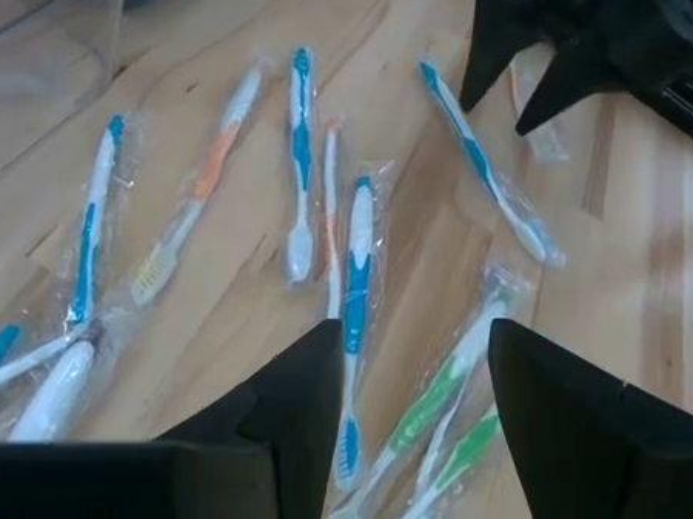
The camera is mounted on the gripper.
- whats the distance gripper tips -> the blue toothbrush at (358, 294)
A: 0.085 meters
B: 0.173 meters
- B
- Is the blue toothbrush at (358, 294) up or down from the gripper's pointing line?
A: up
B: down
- B
